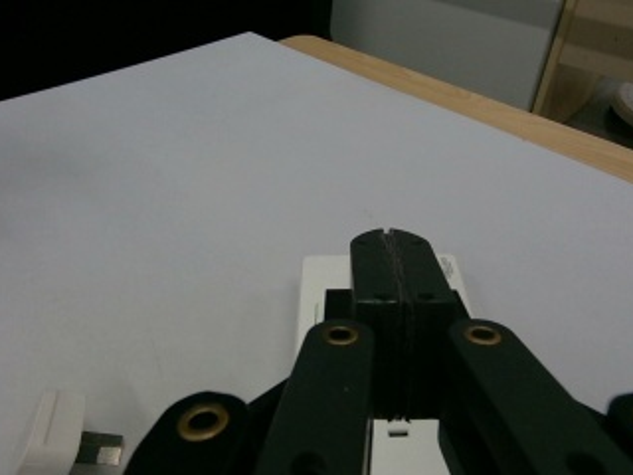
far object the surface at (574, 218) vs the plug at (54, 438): The surface at (574, 218).
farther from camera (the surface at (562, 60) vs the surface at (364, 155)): The surface at (562, 60).
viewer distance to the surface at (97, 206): 31.8 cm.
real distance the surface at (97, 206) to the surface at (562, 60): 136.0 cm.
